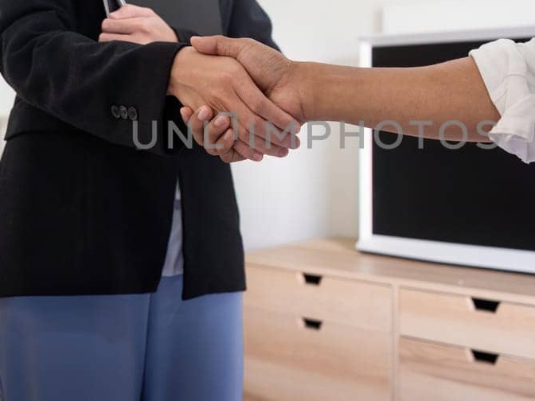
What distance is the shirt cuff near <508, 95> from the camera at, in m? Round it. ~1.18m
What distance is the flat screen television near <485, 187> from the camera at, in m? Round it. ~2.64m
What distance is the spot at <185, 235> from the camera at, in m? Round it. ~1.50m
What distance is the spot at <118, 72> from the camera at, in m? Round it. ~1.31m
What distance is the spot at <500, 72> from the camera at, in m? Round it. ~1.19m
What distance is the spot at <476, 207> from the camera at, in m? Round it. ~2.67m
